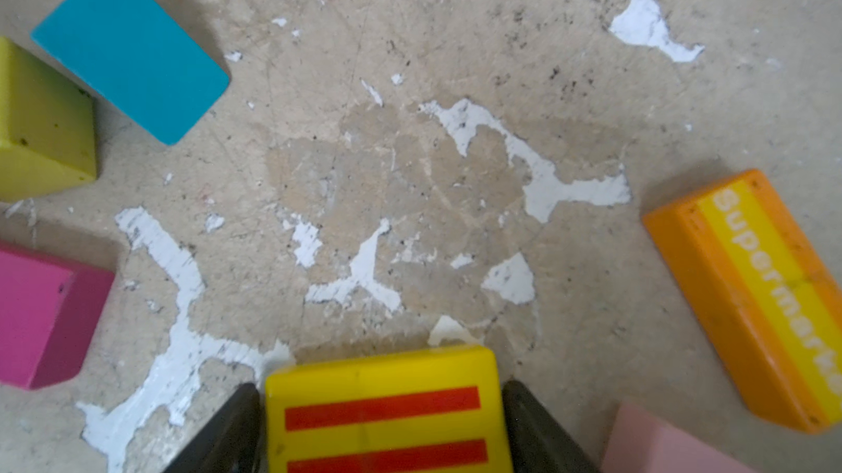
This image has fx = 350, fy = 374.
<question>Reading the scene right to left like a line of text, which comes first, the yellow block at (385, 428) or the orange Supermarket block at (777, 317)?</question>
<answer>the orange Supermarket block</answer>
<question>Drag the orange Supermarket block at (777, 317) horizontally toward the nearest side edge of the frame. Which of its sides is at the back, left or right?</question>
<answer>left</answer>
